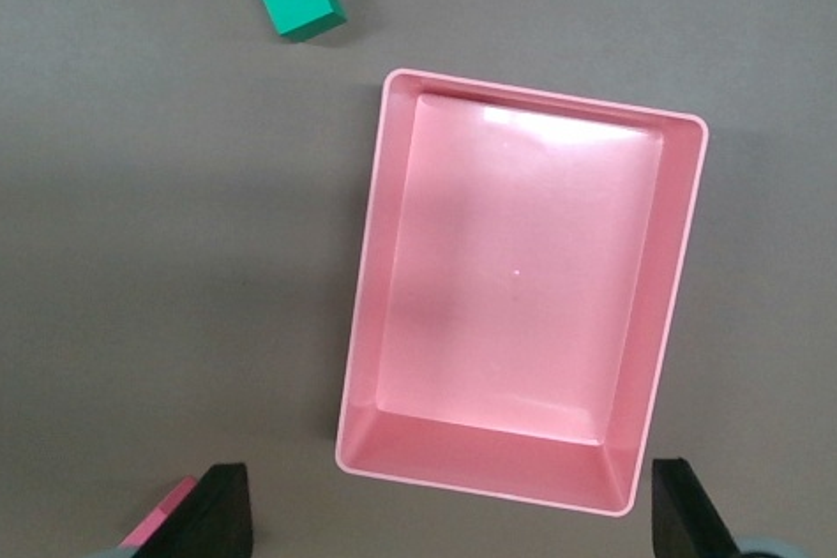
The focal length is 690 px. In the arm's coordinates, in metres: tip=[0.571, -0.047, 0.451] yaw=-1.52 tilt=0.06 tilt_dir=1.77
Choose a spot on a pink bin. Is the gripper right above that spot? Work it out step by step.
Pink bin: at (680, 237)
Spot straight below the gripper: (507, 224)
Offset right in the picture ~ 0.134 m
Offset up in the picture ~ 0.001 m
Picture right, in the arm's axes = (cos(yaw), sin(yaw)) = (cos(-1.52), sin(-1.52)) = (0.051, -0.999)
Picture up, in the arm's axes = (-sin(yaw), cos(yaw)) = (0.999, 0.051)
Move = offset right * picture right + offset up * picture up = 0.134 * (0.051, -0.999) + 0.001 * (0.999, 0.051) = (0.008, -0.134) m
New position = tip + move = (0.571, -0.047) + (0.008, -0.134) = (0.579, -0.181) m
Distance to move = sqrt(0.008**2 + (-0.134)**2) = 0.134 m
Lined up (within 0.02 m)? 0.134 >= 0.02, so no
